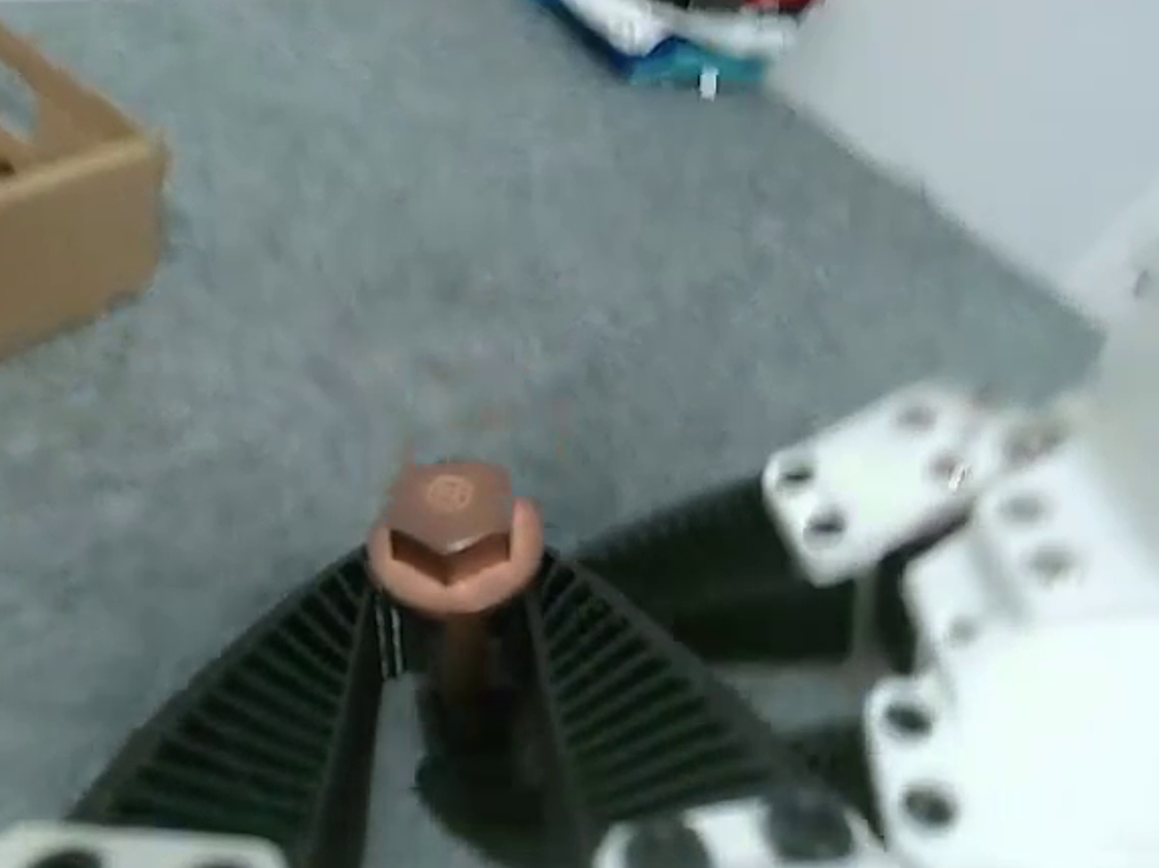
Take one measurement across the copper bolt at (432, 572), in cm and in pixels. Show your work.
Real size ~ 1.8 cm
Endpoints: (369, 550), (509, 600)
Apparent size = sqrt((509 - 369)**2 + (600 - 550)**2) = 149 px
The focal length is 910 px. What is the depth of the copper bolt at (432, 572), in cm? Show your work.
Depth = focal length * real size / apparent size = 910 * 1.8 / 149 = 11.0 cm
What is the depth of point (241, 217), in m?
0.286
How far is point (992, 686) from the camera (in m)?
0.096
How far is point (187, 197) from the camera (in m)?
0.281
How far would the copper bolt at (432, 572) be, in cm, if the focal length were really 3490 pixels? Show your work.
Depth = focal length * real size / apparent size = 3490 * 1.8 / 149 = 42.2 cm
